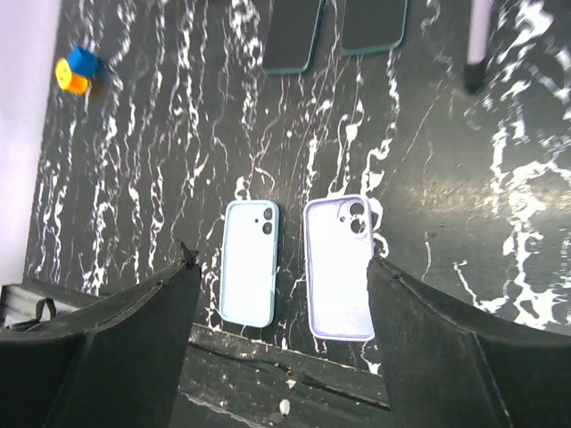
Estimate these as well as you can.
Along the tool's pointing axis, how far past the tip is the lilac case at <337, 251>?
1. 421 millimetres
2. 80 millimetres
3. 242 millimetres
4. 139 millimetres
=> 4. 139 millimetres
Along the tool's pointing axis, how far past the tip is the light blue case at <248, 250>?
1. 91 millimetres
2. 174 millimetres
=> 2. 174 millimetres
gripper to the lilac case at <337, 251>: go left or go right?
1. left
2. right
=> 2. right
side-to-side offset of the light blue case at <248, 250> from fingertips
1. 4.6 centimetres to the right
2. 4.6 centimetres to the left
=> 2. 4.6 centimetres to the left
